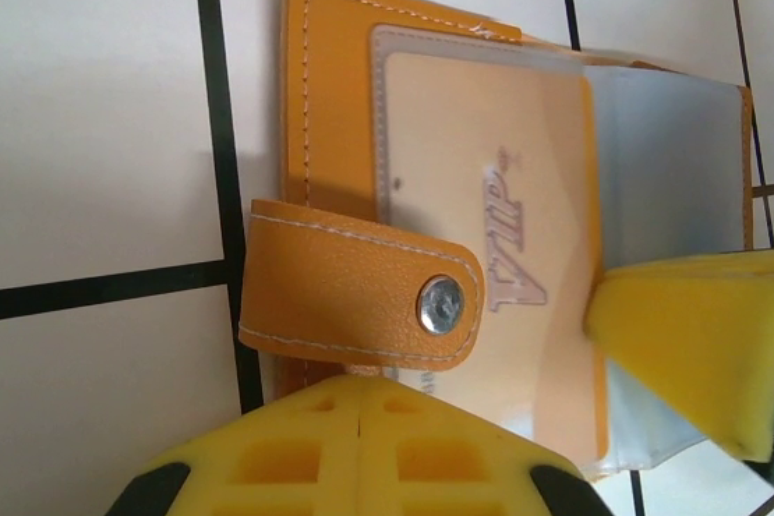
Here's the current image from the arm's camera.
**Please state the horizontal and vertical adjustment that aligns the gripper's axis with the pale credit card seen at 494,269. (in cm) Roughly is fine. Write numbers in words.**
Three centimetres right, one centimetre up.

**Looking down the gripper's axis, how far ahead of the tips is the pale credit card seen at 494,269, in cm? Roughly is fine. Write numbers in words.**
Two centimetres.

